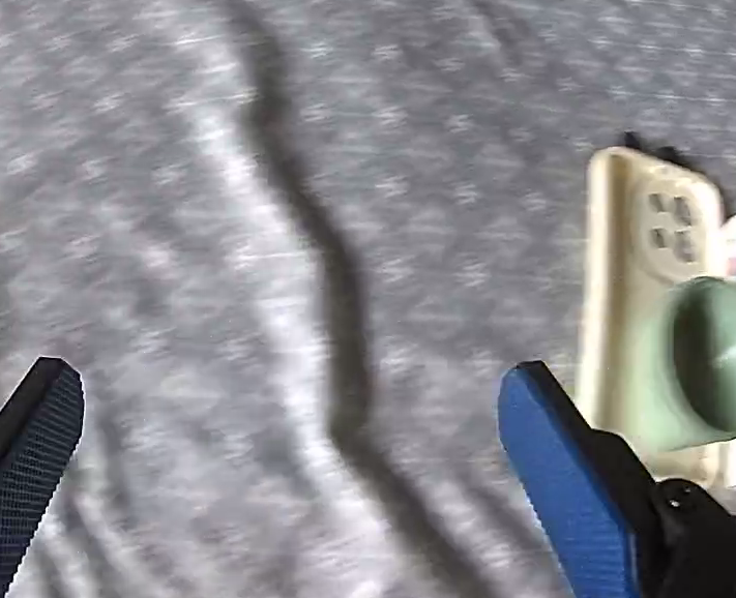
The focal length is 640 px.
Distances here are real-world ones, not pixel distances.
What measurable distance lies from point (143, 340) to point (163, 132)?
0.333 feet

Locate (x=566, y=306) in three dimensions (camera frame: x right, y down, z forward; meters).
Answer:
(0.088, 0.005, 0.274)

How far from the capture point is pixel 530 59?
0.325 m

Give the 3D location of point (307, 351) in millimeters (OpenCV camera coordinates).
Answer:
(-23, 20, 248)

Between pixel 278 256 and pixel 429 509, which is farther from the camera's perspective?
pixel 278 256

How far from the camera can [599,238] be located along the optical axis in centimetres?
28.2

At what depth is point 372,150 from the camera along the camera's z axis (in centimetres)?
28.7

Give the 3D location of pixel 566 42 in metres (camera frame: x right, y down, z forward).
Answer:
(0.119, -0.142, 0.334)

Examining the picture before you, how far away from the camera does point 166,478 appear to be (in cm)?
22.4

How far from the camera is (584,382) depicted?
10.13 inches

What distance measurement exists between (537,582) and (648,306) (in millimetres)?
132

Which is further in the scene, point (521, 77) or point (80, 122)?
point (521, 77)

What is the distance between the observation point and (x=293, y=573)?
21.8cm

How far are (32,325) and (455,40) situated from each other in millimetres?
253

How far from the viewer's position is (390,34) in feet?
1.030

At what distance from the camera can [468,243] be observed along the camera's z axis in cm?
27.7

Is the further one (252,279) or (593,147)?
(593,147)

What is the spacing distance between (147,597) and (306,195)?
178 mm

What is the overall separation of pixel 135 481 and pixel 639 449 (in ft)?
0.664

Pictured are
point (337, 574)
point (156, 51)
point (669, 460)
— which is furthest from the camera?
point (156, 51)

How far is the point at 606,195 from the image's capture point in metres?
0.291

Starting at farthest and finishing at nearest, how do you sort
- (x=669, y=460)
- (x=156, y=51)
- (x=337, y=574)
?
1. (x=156, y=51)
2. (x=669, y=460)
3. (x=337, y=574)

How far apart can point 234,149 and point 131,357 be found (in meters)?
0.103
